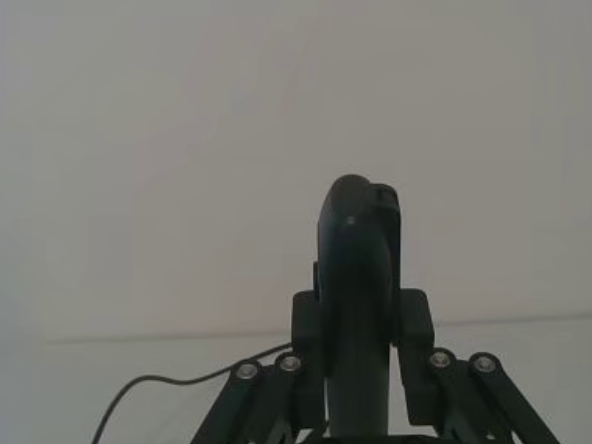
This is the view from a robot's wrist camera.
In camera coordinates, the surface at (66, 197) has a depth of 81.4 centimeters.
Looking through the camera, the surface at (27, 14) is about 71.4 centimeters away.
The surface at (254, 435) has a depth from the camera of 14.0 centimeters.
The surface at (200, 156) lies at roughly 71.8 centimeters from the camera.
In camera coordinates, the surface at (276, 312) has a depth of 78.4 centimeters.
In this image, the depth of the surface at (474, 388) is roughly 14.8 centimeters.
